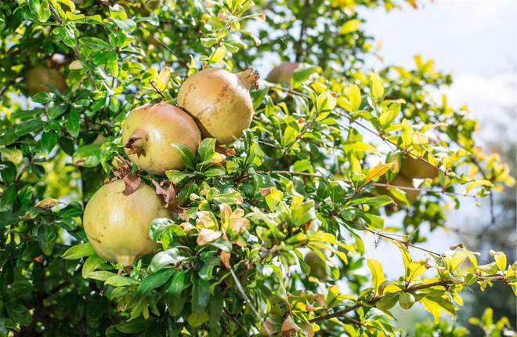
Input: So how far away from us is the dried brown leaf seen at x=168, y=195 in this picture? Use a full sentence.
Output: From the lens, the dried brown leaf seen at x=168, y=195 is about 761 millimeters away.
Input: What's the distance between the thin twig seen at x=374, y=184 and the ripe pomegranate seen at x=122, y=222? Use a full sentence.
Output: The vector from the thin twig seen at x=374, y=184 to the ripe pomegranate seen at x=122, y=222 has a length of 313 millimeters.
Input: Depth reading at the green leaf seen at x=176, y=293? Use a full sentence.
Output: The camera is separated from the green leaf seen at x=176, y=293 by 691 millimeters.
